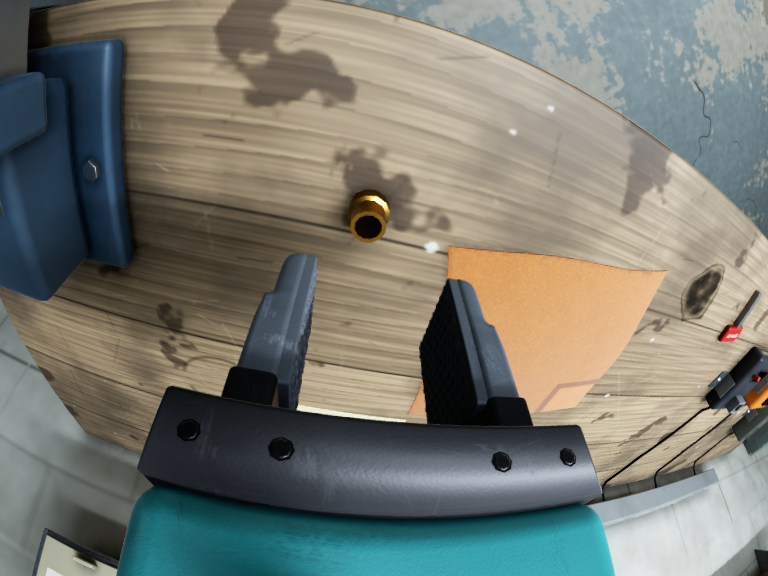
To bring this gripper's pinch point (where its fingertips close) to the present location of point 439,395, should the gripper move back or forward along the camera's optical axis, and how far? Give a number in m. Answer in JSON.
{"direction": "back", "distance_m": 0.021}

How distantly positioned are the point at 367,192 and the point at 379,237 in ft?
0.097

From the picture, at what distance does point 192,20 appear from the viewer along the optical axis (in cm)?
13.7

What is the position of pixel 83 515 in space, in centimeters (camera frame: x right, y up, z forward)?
(-54.4, -41.2, 37.2)

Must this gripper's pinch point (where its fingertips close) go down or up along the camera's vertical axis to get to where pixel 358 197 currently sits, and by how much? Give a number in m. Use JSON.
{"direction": "up", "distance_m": 0.061}

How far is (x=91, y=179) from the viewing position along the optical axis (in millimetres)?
167

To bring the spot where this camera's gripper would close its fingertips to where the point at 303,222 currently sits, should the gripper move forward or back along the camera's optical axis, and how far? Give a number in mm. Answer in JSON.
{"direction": "forward", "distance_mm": 94}

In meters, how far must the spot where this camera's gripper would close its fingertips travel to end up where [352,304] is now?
0.142

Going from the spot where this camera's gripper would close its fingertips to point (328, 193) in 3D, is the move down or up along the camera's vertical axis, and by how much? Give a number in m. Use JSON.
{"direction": "up", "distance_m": 0.066}

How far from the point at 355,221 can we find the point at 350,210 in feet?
0.053

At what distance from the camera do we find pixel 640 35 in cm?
74.4

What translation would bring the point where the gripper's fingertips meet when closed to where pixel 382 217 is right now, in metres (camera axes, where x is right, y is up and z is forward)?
(0.003, 0.047, 0.064)

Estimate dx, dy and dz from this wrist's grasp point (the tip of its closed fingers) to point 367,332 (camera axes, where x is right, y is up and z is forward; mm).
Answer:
(-10, -30, 160)

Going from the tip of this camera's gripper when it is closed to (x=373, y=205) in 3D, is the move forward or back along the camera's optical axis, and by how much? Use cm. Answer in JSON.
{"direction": "forward", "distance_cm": 6.9}

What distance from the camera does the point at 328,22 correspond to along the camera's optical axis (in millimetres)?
147

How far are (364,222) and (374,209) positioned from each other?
0.97 inches

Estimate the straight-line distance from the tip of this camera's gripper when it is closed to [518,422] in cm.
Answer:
7.0

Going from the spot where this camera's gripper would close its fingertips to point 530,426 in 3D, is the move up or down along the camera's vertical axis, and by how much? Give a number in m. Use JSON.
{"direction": "down", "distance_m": 0.025}

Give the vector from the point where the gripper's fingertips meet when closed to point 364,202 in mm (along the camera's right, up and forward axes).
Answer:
(-8, 57, 71)

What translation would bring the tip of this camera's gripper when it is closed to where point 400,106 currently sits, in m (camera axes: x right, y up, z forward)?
(0.013, 0.109, 0.048)
